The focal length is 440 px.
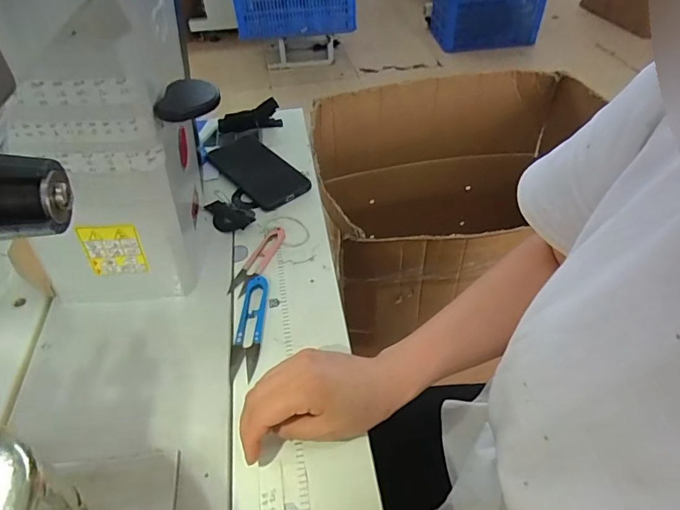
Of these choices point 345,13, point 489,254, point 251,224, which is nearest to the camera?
point 251,224

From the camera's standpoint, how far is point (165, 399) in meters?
0.390

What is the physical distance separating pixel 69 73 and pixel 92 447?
11.04 inches

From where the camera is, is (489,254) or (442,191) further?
(442,191)

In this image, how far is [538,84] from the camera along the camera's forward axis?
1.058 meters

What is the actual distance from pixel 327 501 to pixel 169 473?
12.3cm

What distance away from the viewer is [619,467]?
0.218 meters

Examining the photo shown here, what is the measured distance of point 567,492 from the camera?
24.0 centimetres

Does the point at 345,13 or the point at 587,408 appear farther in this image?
the point at 345,13

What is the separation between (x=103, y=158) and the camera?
1.107ft

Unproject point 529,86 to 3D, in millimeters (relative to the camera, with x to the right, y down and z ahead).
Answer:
(462, -411, 1082)

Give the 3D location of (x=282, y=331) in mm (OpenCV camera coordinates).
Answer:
(-58, 76, 443)

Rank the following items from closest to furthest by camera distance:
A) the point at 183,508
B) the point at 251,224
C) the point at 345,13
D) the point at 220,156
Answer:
the point at 183,508, the point at 251,224, the point at 220,156, the point at 345,13

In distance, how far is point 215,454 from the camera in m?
0.360

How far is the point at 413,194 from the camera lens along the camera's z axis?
132.6cm

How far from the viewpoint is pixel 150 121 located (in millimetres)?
334

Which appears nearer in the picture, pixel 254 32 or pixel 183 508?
pixel 183 508

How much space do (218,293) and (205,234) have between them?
8.1 centimetres

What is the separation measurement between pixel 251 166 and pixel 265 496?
0.440 m

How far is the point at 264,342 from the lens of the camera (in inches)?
16.98

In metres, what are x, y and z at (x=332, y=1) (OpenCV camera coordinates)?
(-0.040, -1.317, 2.309)

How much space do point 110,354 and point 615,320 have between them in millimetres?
410

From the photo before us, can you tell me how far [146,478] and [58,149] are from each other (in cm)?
25.3
